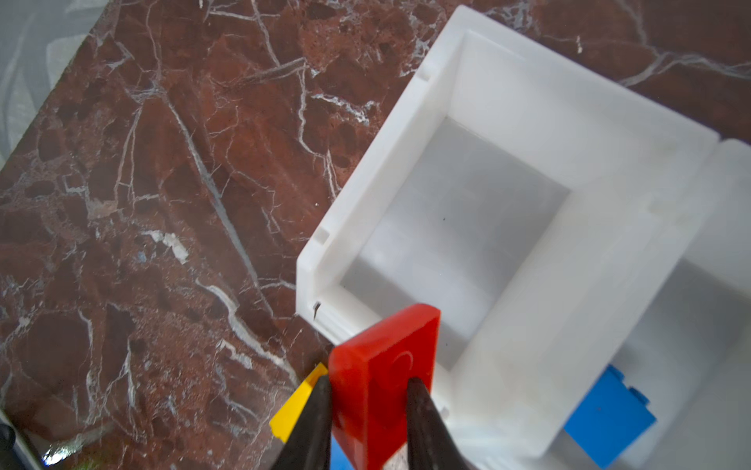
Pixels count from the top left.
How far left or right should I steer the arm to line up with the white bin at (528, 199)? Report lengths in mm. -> right: 111 millimetres
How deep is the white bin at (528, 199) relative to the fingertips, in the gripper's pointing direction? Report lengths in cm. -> 11.4 centimetres
